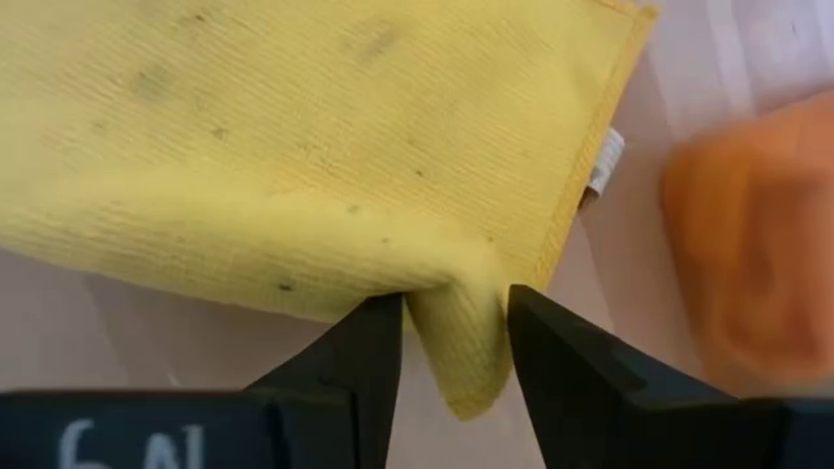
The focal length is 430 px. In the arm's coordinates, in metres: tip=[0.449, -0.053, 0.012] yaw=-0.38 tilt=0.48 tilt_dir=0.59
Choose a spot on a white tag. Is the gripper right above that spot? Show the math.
White tag: pixel (603, 163)
Spot straight below the gripper: (457, 307)
Gap right in the image ≈ 0.057 m
Gap up in the image ≈ 0.043 m
Image right, in the arm's axes = (cos(yaw), sin(yaw)) = (cos(-0.38), sin(-0.38)) = (0.929, -0.371)
Image up, in the arm's axes = (-sin(yaw), cos(yaw)) = (0.371, 0.929)
Move = gap right × image right + gap up × image up = 0.057 × (0.929, -0.371) + 0.043 × (0.371, 0.929) = (0.069, 0.019) m
New position = tip + move = (0.449, -0.053) + (0.069, 0.019) = (0.518, -0.034) m
Distance to move = √(0.069² + 0.019²) = 0.072 m
Lined up (within 0.02 m)? 0.072 ≥ 0.02, so no
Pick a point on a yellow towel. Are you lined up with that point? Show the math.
Yellow towel: pixel (458, 293)
Spot straight below the gripper: (457, 307)
Gap right in the image ≈ -0.004 m
Gap up in the image ≈ 0.005 m
Image right, in the arm's axes = (cos(yaw), sin(yaw)) = (cos(-0.38), sin(-0.38)) = (0.929, -0.371)
Image up, in the arm's axes = (-sin(yaw), cos(yaw)) = (0.371, 0.929)
Move = gap right × image right + gap up × image up = -0.004 × (0.929, -0.371) + 0.005 × (0.371, 0.929) = (-0.002, 0.006) m
New position = tip + move = (0.449, -0.053) + (-0.002, 0.006) = (0.447, -0.047) m
Distance to move = √((-0.002)² + 0.006²) = 0.006 m
Lined up (within 0.02 m)? 0.006 < 0.02, so yes
